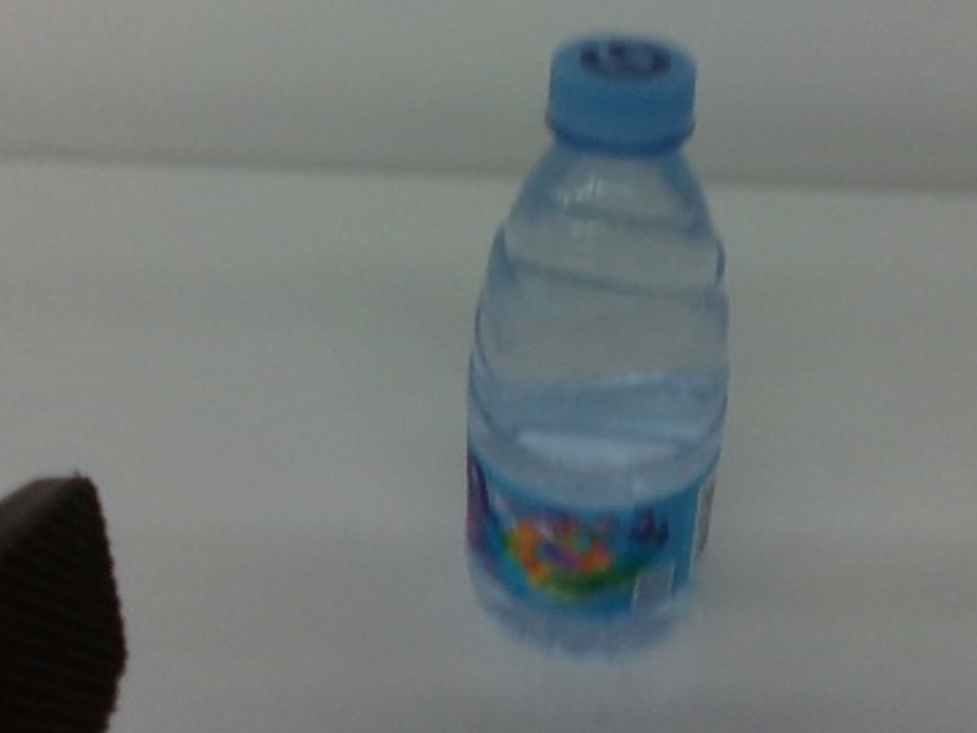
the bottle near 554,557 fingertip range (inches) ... 8.0
